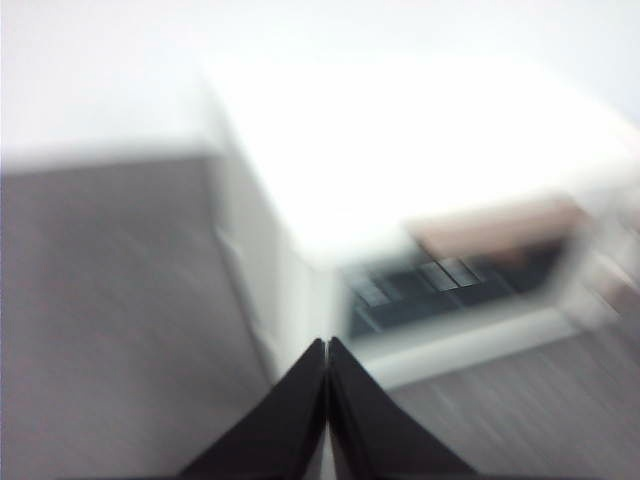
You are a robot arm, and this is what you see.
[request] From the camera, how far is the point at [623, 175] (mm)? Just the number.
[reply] 346
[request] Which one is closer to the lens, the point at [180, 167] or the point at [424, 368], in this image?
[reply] point at [424, 368]
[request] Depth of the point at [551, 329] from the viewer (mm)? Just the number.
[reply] 466
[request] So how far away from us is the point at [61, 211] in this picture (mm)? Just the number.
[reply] 566
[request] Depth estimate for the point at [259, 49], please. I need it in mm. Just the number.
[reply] 632
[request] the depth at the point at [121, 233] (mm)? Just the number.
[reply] 548
